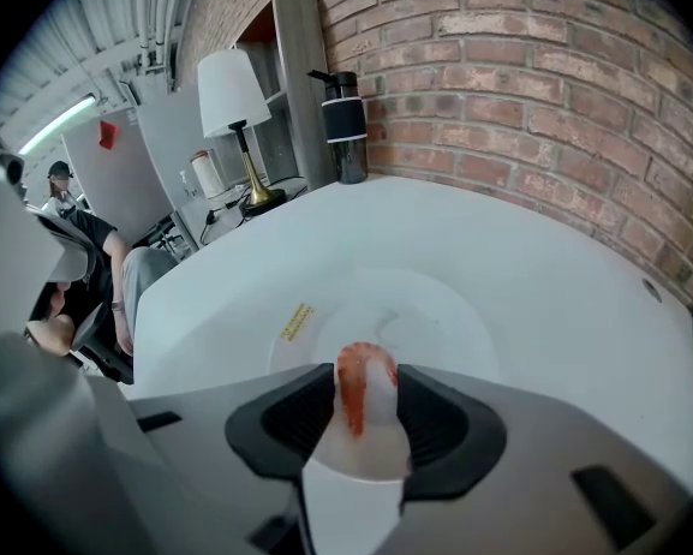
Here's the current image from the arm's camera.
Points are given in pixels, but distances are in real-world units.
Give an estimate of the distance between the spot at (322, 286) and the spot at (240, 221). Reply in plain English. It comes to 36.5 cm.
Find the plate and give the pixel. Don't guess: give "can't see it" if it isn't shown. (447, 322)
